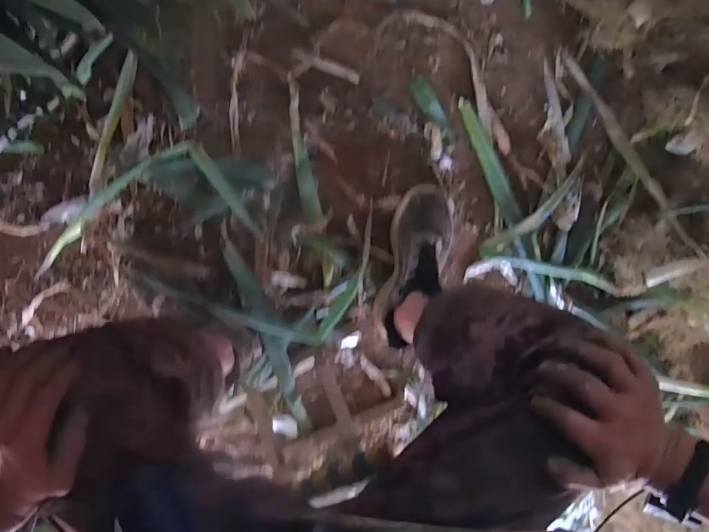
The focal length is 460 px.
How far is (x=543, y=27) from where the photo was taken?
0.642 meters

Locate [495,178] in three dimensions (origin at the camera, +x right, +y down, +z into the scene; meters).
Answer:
(0.241, -0.149, 0.750)

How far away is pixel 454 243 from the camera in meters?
0.811

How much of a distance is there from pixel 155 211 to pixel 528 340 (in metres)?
0.574

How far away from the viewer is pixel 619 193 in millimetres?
774

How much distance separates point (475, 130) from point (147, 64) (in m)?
0.512

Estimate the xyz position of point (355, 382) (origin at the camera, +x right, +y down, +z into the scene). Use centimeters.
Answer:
(0.6, 23.1, 91.0)

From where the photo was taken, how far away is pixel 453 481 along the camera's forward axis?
0.385 meters

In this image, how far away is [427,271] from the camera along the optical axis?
746 mm

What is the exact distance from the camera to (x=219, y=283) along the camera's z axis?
2.466 ft

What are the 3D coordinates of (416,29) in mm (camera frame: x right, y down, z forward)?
(109, -358, 635)

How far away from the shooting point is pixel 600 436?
1.046 feet

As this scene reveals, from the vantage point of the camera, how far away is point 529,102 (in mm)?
698

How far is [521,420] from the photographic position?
36.5 cm
